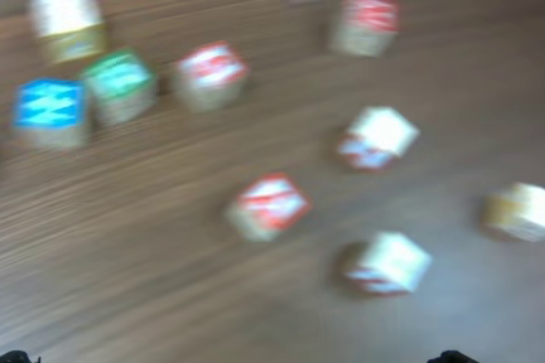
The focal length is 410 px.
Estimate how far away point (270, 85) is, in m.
0.31
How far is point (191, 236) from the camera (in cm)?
27.1
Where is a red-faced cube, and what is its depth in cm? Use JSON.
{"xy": [386, 271], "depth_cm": 25.8}
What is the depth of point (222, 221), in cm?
27.8
